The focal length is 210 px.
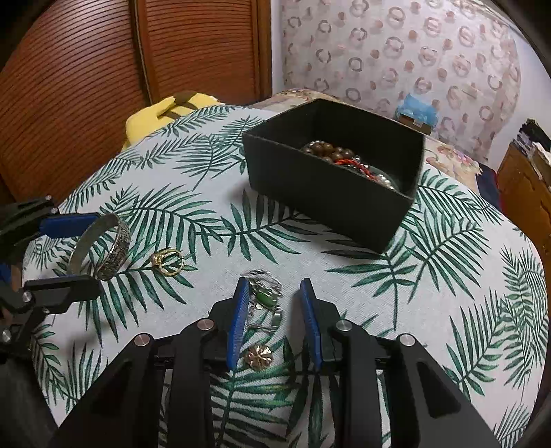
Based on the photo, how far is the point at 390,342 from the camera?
69 millimetres

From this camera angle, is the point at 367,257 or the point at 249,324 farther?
the point at 367,257

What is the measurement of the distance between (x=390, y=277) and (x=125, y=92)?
0.983 metres

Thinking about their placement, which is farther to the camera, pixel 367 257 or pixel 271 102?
pixel 271 102

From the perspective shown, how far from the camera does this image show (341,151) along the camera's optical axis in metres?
0.192

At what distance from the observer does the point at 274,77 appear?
180.4 centimetres

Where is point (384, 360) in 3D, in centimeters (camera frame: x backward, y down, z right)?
(-6.3, 4.9, 4.2)

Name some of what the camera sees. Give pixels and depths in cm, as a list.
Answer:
- green-stone pendant (265, 298): 12.8 cm
- gold flower charm (258, 356): 10.3 cm
- leaf-print desk (395, 310): 11.7 cm
- black box (330, 196): 13.7 cm

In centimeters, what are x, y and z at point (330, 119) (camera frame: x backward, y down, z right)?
(-21.2, -12.9, 6.3)

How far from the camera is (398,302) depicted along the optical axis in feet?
0.392

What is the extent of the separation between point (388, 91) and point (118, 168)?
2062mm

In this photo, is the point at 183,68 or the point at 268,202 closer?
the point at 268,202

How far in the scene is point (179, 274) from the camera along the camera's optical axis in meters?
0.139

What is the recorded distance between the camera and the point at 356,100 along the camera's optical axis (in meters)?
1.619

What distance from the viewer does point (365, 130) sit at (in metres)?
0.195

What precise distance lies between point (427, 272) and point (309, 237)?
99 mm

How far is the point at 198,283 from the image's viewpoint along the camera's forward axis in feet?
0.444

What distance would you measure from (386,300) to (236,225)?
12.4 centimetres
